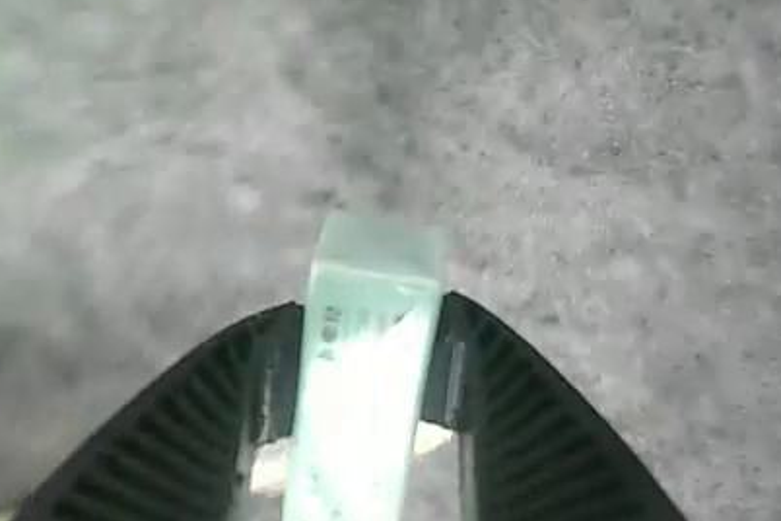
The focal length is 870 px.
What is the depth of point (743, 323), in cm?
18.7
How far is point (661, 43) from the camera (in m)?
0.162
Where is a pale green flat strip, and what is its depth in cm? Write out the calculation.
Pixel: (356, 442)
Edges: (294, 419), (415, 441)
Span in pixels = sqrt((415 - 294)**2 + (441 - 419)**2) = 123 px
Real span ~ 1.7 cm
Depth = focal length * real span / span in pixels = 870 * 1.7 / 123 = 12.0 cm
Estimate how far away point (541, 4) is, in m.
0.159
